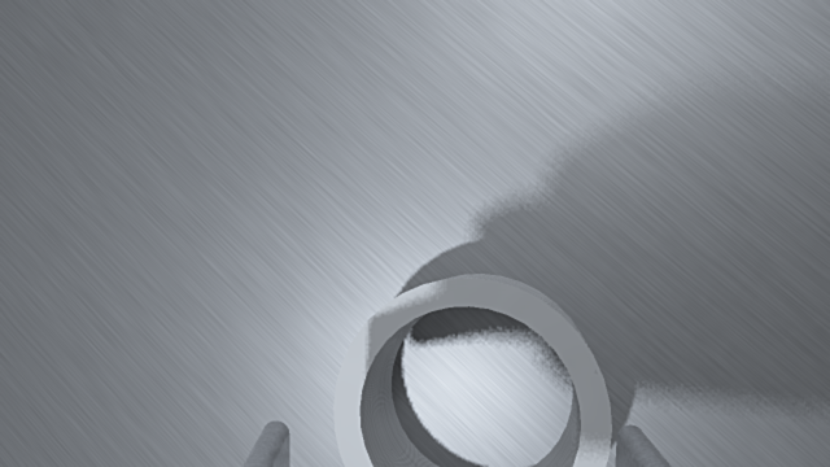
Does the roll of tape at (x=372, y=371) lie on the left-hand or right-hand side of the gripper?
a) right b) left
b
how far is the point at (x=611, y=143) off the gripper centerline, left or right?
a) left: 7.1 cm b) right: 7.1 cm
b
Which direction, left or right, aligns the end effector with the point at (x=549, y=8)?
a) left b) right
b
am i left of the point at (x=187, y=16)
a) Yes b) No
b
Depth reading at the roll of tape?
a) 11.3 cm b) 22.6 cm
b
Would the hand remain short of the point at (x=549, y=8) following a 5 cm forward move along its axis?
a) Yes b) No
a
